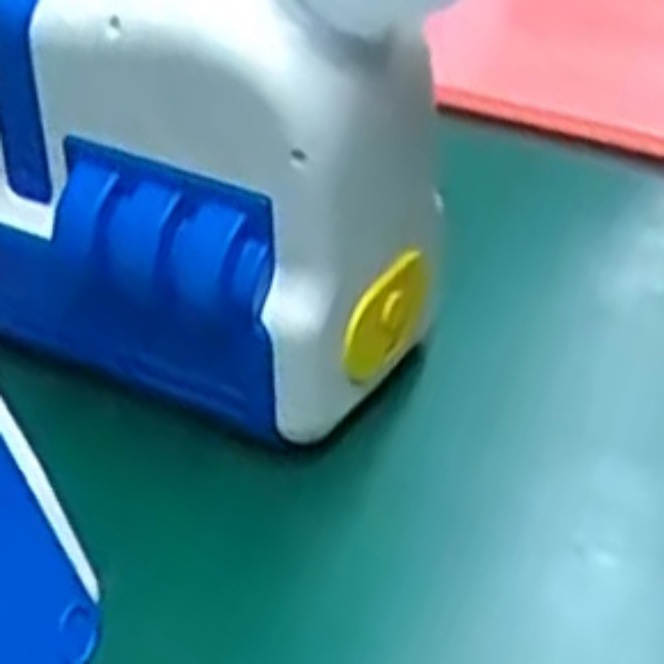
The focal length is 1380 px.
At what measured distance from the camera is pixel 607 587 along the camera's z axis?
461mm

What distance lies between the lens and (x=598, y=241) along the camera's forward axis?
56.6 cm

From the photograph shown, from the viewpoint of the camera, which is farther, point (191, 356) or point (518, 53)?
point (518, 53)

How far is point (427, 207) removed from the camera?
47.0 cm

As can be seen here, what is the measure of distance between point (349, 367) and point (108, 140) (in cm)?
10.3

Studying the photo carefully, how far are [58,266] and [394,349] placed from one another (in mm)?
113

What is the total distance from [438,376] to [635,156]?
17.9cm

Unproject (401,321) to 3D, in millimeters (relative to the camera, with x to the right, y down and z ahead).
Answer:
(23, -3, 454)

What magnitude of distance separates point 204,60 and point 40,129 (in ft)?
0.254

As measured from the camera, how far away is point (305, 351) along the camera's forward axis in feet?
1.390

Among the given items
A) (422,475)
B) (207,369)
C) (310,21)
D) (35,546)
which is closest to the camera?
(35,546)

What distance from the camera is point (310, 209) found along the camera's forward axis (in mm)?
399

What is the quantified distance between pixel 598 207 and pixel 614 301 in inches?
2.73

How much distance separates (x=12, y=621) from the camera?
0.287m

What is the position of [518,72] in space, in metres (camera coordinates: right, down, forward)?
(0.116, -0.162, 0.863)

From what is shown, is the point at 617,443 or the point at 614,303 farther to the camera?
the point at 614,303

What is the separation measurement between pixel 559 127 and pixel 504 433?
198 millimetres

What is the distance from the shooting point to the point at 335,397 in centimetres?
43.8

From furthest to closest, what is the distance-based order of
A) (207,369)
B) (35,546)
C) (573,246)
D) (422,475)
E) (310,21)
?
(573,246)
(422,475)
(207,369)
(310,21)
(35,546)

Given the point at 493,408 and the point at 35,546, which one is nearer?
the point at 35,546

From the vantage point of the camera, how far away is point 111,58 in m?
0.411

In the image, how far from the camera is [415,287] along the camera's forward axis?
0.465 metres

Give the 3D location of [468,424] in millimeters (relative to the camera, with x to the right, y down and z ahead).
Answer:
(48, 33, 485)
